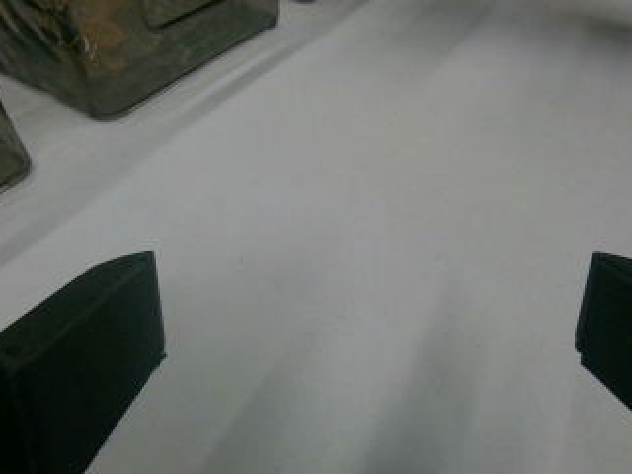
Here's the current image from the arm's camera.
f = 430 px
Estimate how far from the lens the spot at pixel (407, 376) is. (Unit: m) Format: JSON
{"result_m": 0.136}

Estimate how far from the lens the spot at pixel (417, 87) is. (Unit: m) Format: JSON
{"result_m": 0.254}

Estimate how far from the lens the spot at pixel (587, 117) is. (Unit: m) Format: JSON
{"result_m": 0.250}

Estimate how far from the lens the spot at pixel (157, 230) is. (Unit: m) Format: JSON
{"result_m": 0.166}

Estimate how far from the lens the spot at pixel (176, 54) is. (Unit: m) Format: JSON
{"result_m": 0.220}

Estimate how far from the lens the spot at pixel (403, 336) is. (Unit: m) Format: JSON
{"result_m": 0.145}

